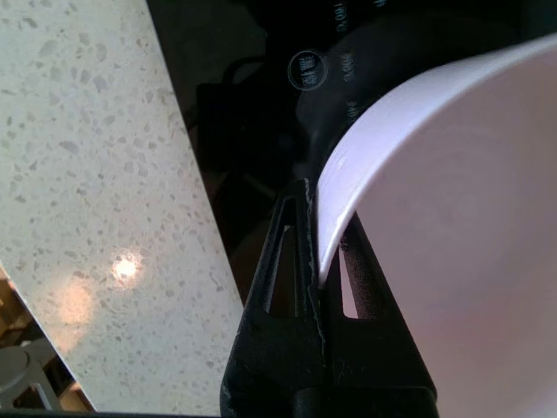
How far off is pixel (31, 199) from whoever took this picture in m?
Approximately 0.159 meters.
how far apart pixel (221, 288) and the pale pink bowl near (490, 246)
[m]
Approximately 0.124 meters.
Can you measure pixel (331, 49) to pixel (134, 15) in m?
Approximately 0.066 meters.
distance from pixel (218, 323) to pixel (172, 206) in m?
Approximately 0.064 meters.
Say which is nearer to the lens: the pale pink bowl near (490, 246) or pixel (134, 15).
Pixel (134, 15).
